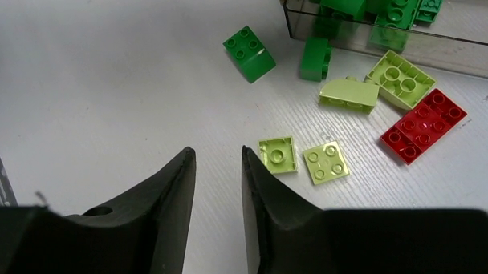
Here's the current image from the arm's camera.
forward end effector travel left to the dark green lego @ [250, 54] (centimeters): 17
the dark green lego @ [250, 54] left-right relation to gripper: right
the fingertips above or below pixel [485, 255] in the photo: above
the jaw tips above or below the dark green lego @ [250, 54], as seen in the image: below
